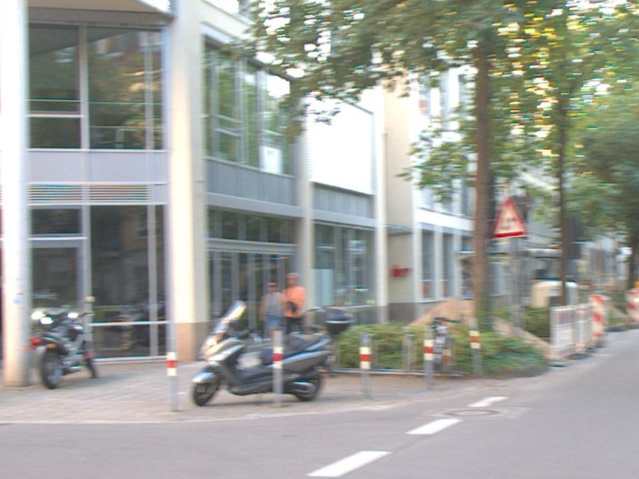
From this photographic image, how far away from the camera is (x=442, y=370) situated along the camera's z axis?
18.4 meters

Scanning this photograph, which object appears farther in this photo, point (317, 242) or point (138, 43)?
point (317, 242)

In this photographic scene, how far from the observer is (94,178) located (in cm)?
2209

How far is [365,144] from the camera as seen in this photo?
33350mm

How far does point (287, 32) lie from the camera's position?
58.5 feet

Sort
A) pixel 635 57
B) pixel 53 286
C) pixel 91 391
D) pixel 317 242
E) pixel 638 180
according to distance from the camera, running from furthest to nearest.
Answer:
1. pixel 638 180
2. pixel 317 242
3. pixel 635 57
4. pixel 53 286
5. pixel 91 391

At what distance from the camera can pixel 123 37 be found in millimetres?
24614

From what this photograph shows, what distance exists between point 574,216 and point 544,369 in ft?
56.7

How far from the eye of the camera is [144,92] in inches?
1096

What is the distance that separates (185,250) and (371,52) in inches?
247

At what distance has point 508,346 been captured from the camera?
19.7 meters

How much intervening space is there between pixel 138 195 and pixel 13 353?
376cm

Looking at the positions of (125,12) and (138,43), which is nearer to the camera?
(125,12)

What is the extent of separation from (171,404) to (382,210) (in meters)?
19.7

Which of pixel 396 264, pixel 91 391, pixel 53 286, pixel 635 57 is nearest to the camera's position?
pixel 91 391

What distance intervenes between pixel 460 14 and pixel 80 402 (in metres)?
7.59

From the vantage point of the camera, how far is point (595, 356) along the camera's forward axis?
23014mm

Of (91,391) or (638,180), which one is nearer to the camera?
(91,391)

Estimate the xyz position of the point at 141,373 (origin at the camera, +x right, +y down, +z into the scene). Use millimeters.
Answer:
(-3131, 2258, 19753)

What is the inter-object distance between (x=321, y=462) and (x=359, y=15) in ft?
35.3

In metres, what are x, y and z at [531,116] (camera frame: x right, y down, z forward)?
(5.45, -3.03, 28.49)

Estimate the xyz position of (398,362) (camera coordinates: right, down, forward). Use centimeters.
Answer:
(140, 210, 1977)

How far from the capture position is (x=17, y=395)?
664 inches
